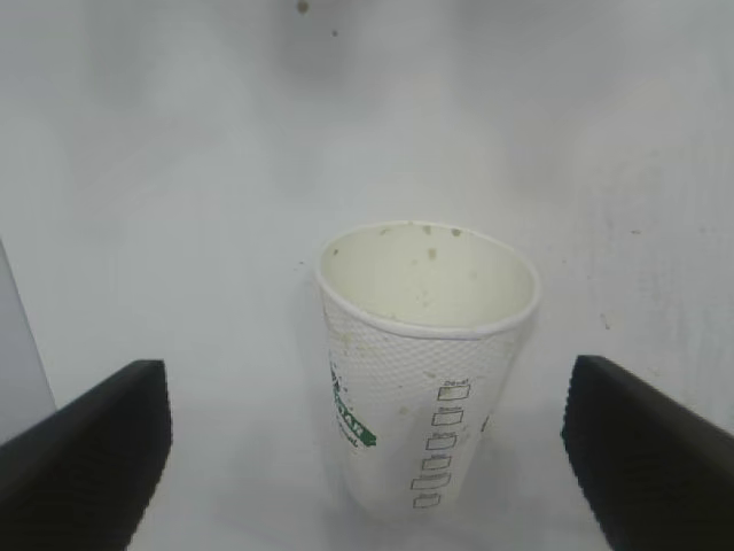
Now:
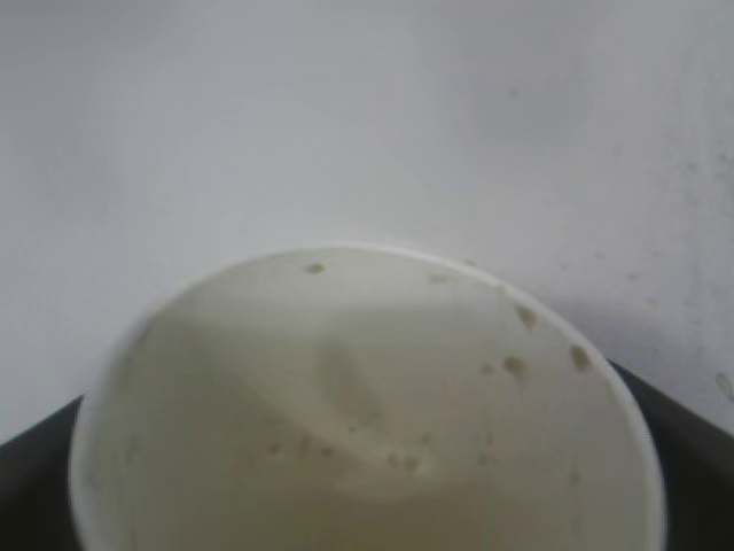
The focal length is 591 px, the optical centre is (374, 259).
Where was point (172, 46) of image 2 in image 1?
[352, 122]
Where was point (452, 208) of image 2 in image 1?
[482, 221]
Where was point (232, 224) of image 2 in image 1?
[364, 215]
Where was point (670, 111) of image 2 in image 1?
[592, 187]
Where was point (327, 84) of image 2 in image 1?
[428, 151]
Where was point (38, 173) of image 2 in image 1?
[265, 176]
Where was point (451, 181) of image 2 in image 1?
[483, 207]
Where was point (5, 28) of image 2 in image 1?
[264, 100]
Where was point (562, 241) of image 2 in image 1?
[536, 245]
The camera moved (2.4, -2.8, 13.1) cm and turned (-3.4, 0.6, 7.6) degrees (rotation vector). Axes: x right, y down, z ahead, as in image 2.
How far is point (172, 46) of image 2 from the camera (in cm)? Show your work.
Match in image 1: (352, 122)
Lens distortion: small
Without the rotation = (352, 122) rotated by (3.4, -0.6, -7.6) degrees = (325, 89)
Shift in x = 325 − 172 = 153 px
Pixels from centre = 325 − 374 = -49 px
Depth = (focal length × move right − pixels from centre × move ahead) ÷ shift = (591 × 2.4 − (-49) × 13.1) ÷ 153 = (1418.4 − (-641.9)) ÷ 153 = 2060.3 ÷ 153 = 13.5 cm
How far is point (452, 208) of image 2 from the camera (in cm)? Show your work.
Match in image 1: (482, 221)
Lens distortion: small
Without the rotation = (482, 221) rotated by (3.4, -0.6, -7.6) degrees = (468, 172)
Shift in y = 172 − 208 = -36 px
Pixels from centre = 172 − 259 = -87 px
Depth = (focal length × move down − pixels from centre × move ahead) ÷ shift = (591 × (-2.8) − (-87) × 13.1) ÷ (-36) = (-1654.8 − (-1139.7)) ÷ (-36) = -515.1 ÷ (-36) = 14.3 cm
